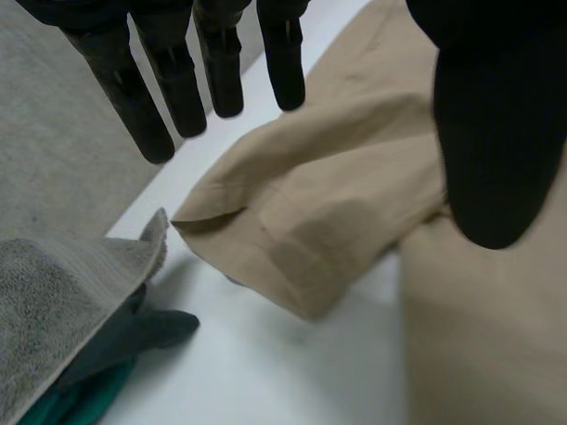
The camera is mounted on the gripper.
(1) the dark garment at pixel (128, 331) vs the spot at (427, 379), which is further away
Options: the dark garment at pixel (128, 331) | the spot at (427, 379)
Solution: the dark garment at pixel (128, 331)
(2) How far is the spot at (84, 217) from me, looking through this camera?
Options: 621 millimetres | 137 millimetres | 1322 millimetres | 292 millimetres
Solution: 621 millimetres
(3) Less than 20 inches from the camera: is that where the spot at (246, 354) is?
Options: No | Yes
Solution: Yes
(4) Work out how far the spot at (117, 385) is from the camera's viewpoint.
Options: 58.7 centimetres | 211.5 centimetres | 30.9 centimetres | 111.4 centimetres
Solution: 30.9 centimetres
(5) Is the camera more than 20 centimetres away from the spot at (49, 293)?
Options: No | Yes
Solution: Yes
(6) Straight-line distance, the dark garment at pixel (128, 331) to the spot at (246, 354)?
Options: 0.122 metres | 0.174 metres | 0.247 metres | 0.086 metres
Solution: 0.086 metres
